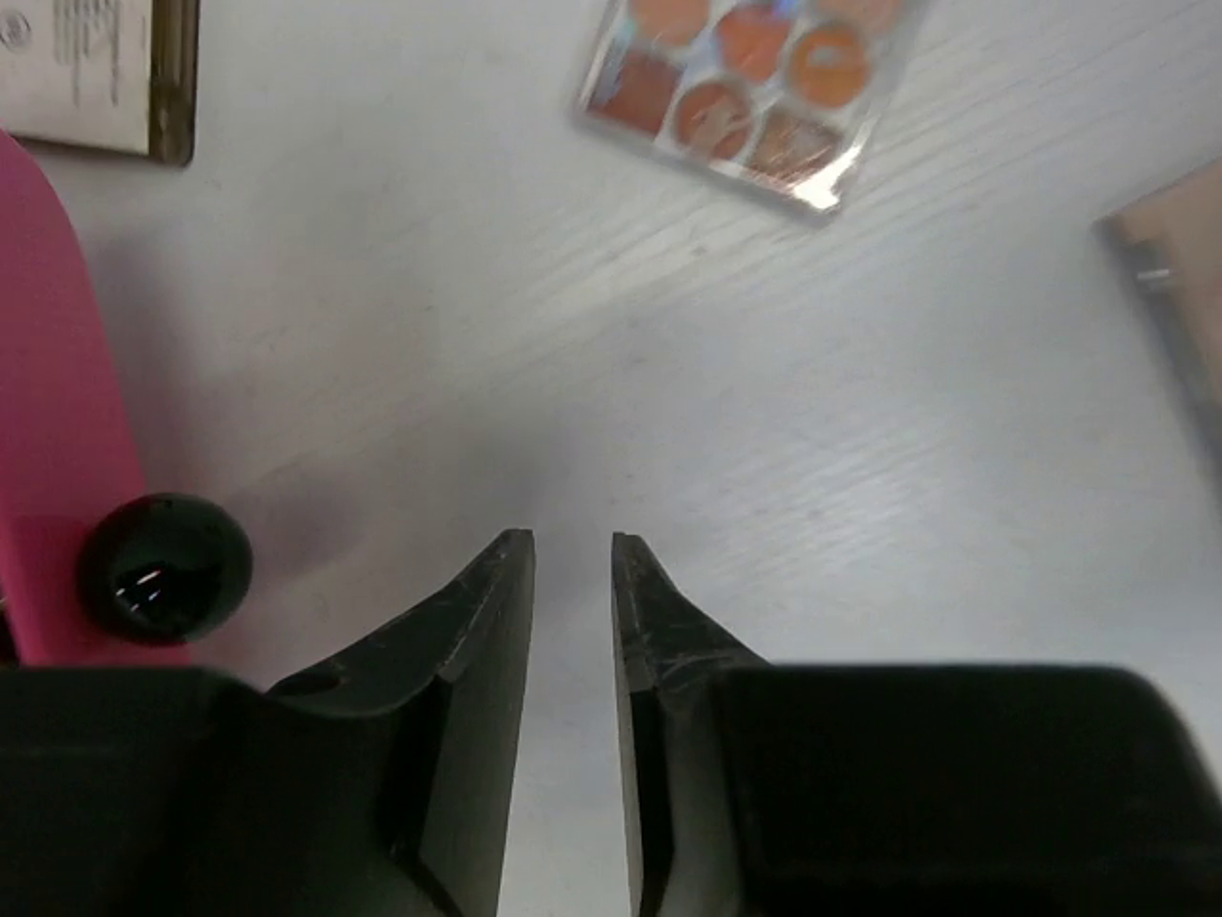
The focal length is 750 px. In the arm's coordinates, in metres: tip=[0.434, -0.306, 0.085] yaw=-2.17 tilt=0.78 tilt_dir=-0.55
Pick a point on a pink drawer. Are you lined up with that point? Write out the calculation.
Pink drawer: pixel (58, 344)
Going straight down, the gripper lands at: (588, 503)
Error right in the picture ≈ -0.096 m
Error up in the picture ≈ 0.040 m
Picture right, in the arm's axes = (cos(yaw), sin(yaw)) = (cos(-2.17), sin(-2.17)) = (-0.564, -0.826)
Picture up, in the arm's axes = (-sin(yaw), cos(yaw)) = (0.826, -0.564)
Move = error right × picture right + error up × picture up = -0.096 × (-0.564, -0.826) + 0.040 × (0.826, -0.564) = (0.087, 0.057) m
New position = tip + move = (0.434, -0.306) + (0.087, 0.057) = (0.521, -0.249) m
Distance to move = √(0.087² + 0.057²) = 0.104 m
Lined up (within 0.02 m)? 0.104 ≥ 0.02, so no
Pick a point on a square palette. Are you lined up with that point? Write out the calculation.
Square palette: pixel (755, 86)
Going straight down, the gripper lands at: (588, 503)
Error right in the picture ≈ 0.041 m
Error up in the picture ≈ 0.104 m
Picture right, in the arm's axes = (cos(yaw), sin(yaw)) = (cos(-2.17), sin(-2.17)) = (-0.564, -0.826)
Picture up, in the arm's axes = (-sin(yaw), cos(yaw)) = (0.826, -0.564)
Move = error right × picture right + error up × picture up = 0.041 × (-0.564, -0.826) + 0.104 × (0.826, -0.564) = (0.063, -0.093) m
New position = tip + move = (0.434, -0.306) + (0.063, -0.093) = (0.497, -0.399) m
Distance to move = √(0.063² + (-0.093)²) = 0.112 m
Lined up (within 0.02 m)? 0.112 ≥ 0.02, so no
